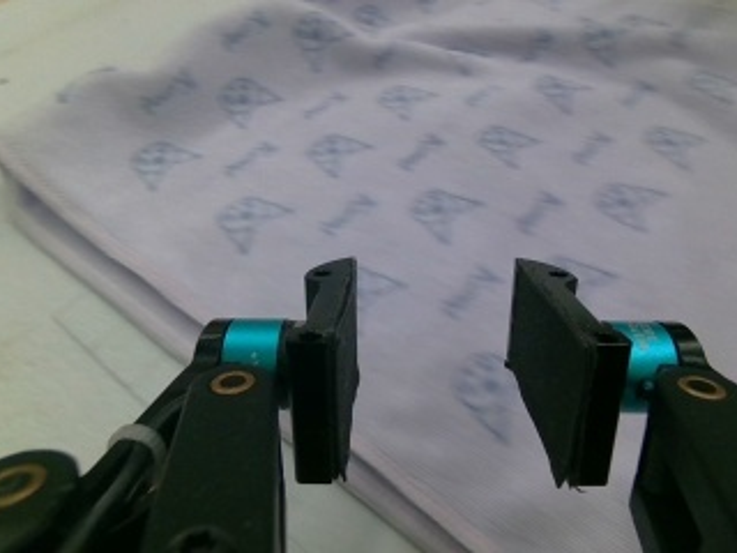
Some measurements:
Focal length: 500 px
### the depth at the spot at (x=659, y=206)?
21.7 cm

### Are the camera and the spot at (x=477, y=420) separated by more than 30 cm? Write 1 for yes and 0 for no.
0

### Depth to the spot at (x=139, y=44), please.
31.1 cm

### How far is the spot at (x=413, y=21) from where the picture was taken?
31.2 cm

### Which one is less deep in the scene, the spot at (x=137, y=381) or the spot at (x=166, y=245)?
The spot at (x=137, y=381)

